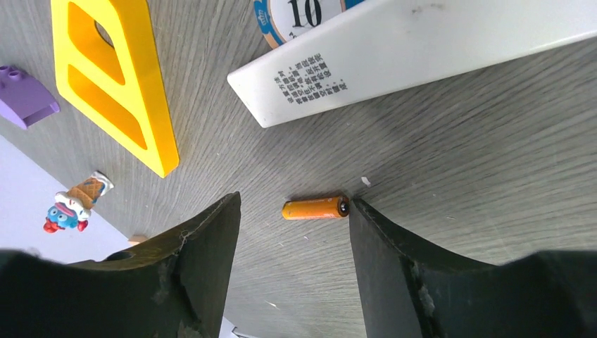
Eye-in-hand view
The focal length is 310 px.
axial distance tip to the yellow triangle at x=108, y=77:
5.9 cm
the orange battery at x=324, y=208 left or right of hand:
right
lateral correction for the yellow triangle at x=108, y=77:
left: 10.0 cm
